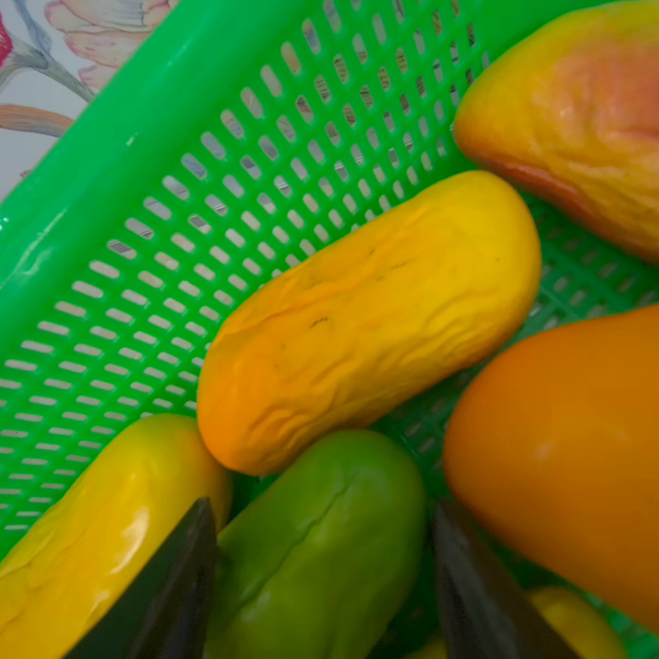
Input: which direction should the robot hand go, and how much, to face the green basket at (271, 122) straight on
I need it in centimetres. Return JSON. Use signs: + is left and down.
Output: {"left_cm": 1.7, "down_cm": -8.7}
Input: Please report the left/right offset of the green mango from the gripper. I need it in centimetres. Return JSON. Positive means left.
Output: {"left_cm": 0.2}
